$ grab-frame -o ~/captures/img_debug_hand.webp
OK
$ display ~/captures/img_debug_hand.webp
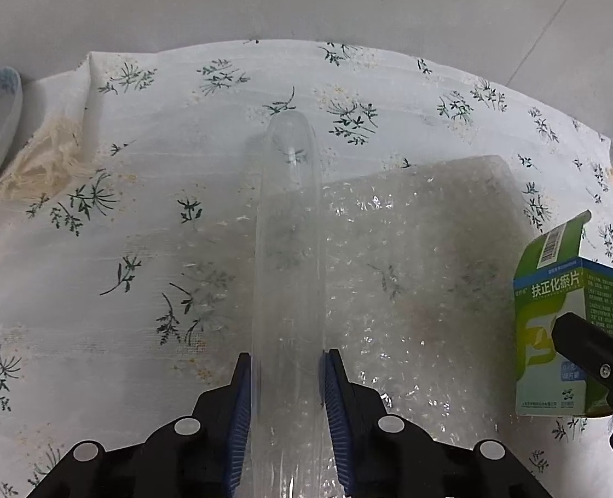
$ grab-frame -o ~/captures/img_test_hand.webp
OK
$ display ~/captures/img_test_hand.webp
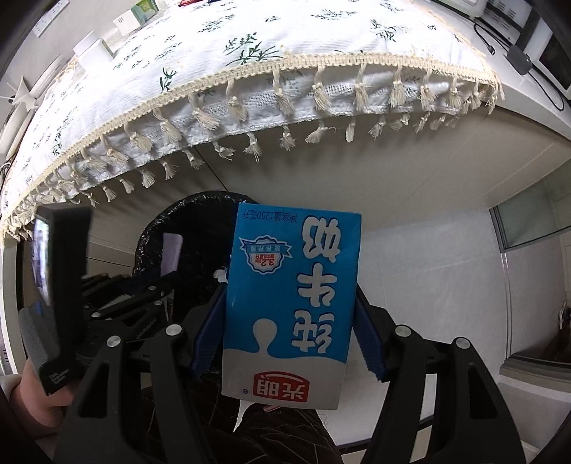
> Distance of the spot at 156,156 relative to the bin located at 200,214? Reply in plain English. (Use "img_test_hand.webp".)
They're about 19.0 cm apart.
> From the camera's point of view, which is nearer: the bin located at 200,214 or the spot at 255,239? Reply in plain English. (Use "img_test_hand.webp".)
The spot at 255,239.
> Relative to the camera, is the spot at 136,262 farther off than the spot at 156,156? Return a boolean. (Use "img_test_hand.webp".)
true
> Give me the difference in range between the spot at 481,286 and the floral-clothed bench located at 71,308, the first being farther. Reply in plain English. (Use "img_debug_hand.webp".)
My estimate is 4.4 cm.
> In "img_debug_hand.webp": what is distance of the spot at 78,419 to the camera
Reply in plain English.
Roughly 12.0 cm from the viewpoint.
